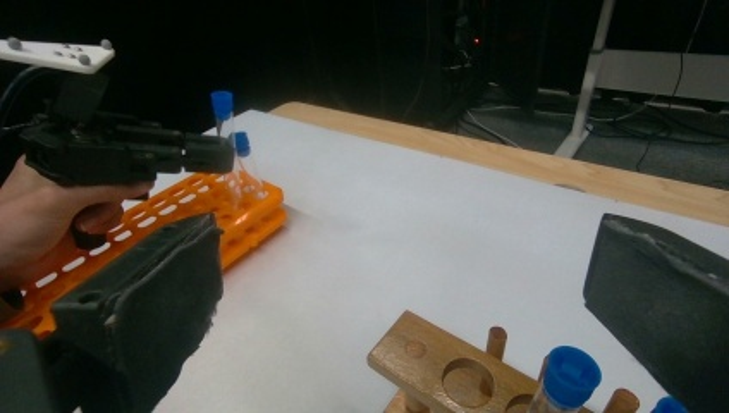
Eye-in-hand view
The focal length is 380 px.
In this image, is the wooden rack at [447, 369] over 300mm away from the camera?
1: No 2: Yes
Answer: 1: No
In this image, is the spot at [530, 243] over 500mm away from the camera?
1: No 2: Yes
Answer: 1: No
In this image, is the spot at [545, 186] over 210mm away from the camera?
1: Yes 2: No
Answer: 1: Yes
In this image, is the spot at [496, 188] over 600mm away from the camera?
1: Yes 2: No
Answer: 2: No
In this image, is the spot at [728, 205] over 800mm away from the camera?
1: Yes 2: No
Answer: 2: No
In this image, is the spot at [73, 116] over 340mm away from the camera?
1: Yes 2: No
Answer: 2: No
